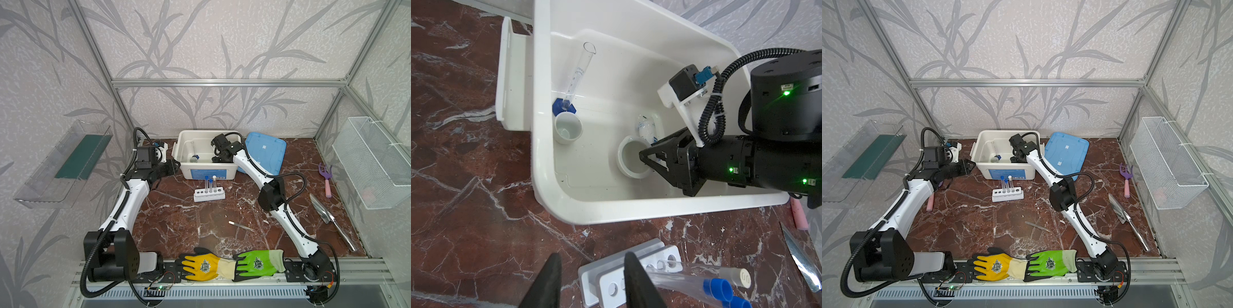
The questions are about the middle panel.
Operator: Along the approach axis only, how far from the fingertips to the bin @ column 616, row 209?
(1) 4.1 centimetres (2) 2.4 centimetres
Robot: (1) 4.1 centimetres
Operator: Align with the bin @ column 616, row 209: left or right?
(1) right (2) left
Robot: (1) right
